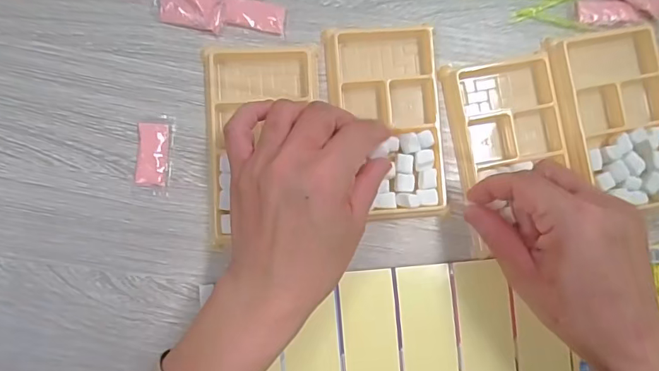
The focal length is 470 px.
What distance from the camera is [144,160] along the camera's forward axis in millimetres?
315

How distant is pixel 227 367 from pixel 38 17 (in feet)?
0.897

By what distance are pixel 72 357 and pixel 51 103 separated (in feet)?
0.563

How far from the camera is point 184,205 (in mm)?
314

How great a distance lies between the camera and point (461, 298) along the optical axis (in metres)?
0.320

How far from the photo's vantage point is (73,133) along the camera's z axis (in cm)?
31.4

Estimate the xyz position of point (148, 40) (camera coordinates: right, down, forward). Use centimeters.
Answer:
(-12.6, -10.1, 32.4)

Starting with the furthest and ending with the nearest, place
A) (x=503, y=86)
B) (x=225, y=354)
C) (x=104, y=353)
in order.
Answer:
(x=503, y=86) → (x=104, y=353) → (x=225, y=354)

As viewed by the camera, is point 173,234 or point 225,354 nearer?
point 225,354

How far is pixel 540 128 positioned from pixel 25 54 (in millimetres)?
366

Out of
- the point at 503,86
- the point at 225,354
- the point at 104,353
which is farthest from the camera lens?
the point at 503,86

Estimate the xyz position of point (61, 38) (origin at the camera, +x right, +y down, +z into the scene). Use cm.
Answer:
(-18.6, -10.2, 32.2)

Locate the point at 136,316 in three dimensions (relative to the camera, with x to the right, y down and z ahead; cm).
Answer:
(-12.9, 8.8, 30.5)

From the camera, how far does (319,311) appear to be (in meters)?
0.310

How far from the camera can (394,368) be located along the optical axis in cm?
31.3

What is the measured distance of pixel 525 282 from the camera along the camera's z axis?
269mm

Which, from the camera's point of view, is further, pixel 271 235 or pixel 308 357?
pixel 308 357

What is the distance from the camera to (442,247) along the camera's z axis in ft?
1.070

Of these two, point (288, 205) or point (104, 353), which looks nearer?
point (288, 205)

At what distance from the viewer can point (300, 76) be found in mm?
329

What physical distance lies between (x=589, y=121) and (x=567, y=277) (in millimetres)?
156

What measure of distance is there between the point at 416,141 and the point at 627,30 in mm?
178

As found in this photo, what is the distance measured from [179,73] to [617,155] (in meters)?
0.310
